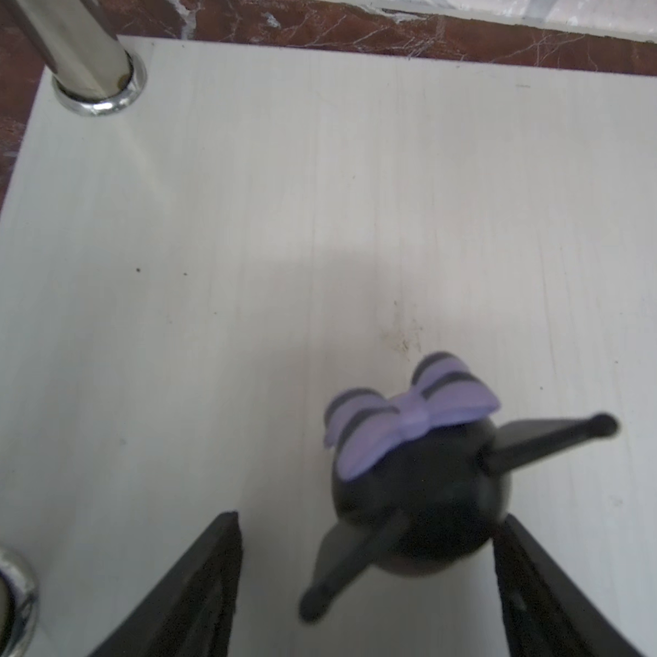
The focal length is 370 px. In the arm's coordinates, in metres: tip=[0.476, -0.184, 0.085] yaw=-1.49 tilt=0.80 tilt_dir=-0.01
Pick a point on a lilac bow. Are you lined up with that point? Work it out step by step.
Lilac bow: pixel (412, 415)
Where the gripper would land if it went straight down: (370, 534)
Error right in the image ≈ 0.004 m
Error up in the image ≈ 0.024 m
Image right, in the arm's axes = (cos(yaw), sin(yaw)) = (cos(-1.49), sin(-1.49)) = (0.081, -0.997)
Image up, in the arm's axes = (-sin(yaw), cos(yaw)) = (0.997, 0.081)
Move = error right * image right + error up * image up = 0.004 * (0.081, -0.997) + 0.024 * (0.997, 0.081) = (0.024, -0.002) m
Target = tip + move = (0.476, -0.184) + (0.024, -0.002) = (0.500, -0.186) m
Distance to move = sqrt(0.024^2 + (-0.002)^2) = 0.024 m
Lined up (within 0.02 m)? 0.024 >= 0.02, so no
